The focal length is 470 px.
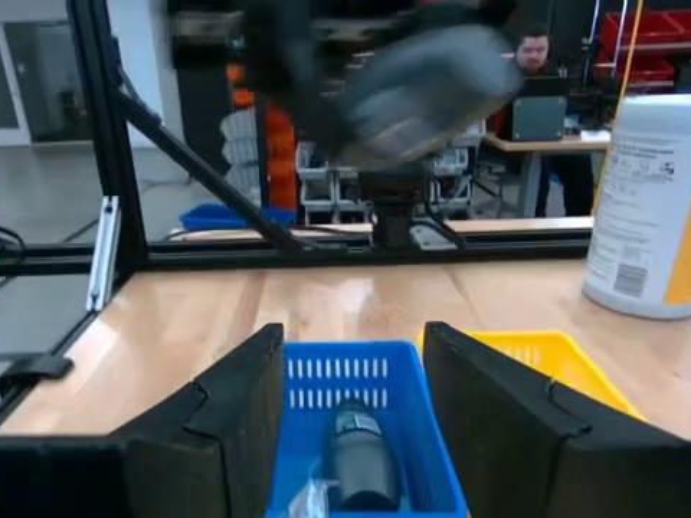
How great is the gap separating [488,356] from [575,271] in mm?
586

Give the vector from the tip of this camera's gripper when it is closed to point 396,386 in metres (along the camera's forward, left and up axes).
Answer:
(0.248, -0.037, -0.078)

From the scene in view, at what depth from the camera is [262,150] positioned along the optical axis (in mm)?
2564

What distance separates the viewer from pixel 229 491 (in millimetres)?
60

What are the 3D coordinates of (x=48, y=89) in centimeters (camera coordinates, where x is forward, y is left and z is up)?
(469.6, 316.8, 180.6)

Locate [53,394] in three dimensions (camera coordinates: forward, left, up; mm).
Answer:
(374, 247, -116)

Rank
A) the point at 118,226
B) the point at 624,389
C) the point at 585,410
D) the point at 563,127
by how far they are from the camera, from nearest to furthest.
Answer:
the point at 585,410
the point at 624,389
the point at 118,226
the point at 563,127

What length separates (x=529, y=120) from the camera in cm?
208.5

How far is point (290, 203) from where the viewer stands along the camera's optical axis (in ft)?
8.47

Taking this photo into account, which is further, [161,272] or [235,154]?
[235,154]

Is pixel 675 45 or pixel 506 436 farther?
pixel 675 45

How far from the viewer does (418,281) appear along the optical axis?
1.925 feet

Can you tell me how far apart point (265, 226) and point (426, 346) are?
1.708 feet

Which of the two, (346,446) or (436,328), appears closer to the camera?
(436,328)

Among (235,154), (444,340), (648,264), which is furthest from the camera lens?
(235,154)

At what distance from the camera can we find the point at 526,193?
2566mm

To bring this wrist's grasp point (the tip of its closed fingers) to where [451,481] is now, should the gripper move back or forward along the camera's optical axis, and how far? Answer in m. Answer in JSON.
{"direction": "forward", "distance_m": 0.123}

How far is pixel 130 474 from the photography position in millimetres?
34

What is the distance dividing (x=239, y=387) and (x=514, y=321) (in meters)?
0.47

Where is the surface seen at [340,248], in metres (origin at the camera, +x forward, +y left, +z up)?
(0.630, 0.008, 0.015)

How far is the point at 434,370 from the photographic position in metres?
0.10

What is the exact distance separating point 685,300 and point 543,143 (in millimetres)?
1784

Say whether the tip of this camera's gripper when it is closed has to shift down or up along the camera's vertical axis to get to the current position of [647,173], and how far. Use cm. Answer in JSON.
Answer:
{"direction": "up", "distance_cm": 9.9}

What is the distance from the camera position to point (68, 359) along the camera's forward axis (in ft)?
1.35

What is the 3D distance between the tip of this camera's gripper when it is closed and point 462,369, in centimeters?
3.0

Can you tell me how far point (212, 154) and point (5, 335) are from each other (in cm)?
207.1

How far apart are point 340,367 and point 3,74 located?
5900mm
